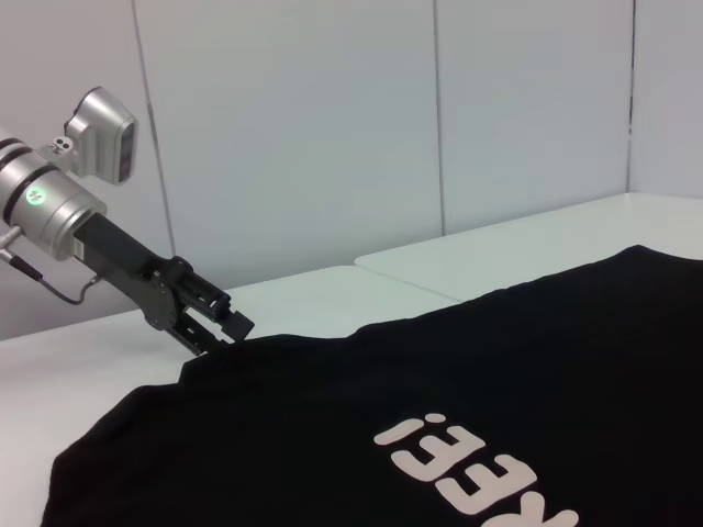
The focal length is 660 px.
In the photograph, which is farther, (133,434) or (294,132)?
(294,132)

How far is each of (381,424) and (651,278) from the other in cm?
40.3

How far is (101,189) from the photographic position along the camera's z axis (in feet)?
2.565

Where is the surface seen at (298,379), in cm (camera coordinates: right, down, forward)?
(-4.7, 9.1, 52.8)

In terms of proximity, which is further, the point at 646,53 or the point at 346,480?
the point at 646,53

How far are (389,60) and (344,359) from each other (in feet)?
1.642

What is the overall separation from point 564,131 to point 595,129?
2.74 inches

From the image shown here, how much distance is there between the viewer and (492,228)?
1004 millimetres

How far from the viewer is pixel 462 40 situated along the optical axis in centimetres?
95.1

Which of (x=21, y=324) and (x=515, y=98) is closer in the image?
(x=21, y=324)

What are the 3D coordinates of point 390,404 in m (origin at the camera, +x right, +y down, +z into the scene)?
(0.024, 0.100, 0.479)

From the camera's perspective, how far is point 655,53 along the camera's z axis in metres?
1.080

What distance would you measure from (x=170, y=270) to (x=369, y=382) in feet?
0.621

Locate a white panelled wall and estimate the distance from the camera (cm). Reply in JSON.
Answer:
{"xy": [331, 132], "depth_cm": 89.2}

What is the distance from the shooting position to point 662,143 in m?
1.104

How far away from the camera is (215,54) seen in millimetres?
807

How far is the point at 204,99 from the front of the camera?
32.03 inches

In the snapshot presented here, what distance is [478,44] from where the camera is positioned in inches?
37.97
